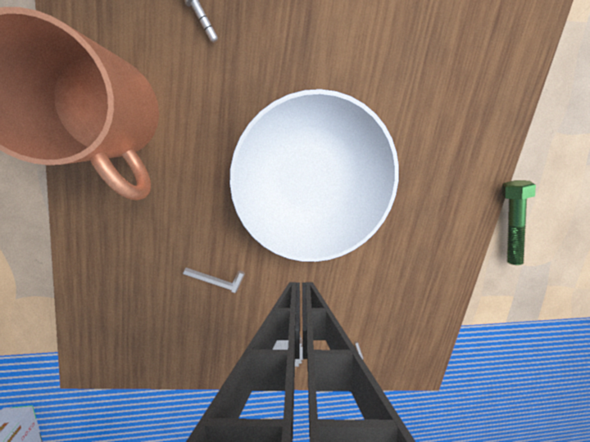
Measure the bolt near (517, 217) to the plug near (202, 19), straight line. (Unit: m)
Approximately 0.351 meters

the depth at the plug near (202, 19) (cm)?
Approximately 22.3 centimeters

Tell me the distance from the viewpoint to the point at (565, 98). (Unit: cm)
Approximately 29.5 centimeters

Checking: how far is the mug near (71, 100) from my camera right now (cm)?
Approximately 23.0 centimeters

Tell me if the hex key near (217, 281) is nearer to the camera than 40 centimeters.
Yes

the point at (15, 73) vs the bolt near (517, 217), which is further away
The bolt near (517, 217)

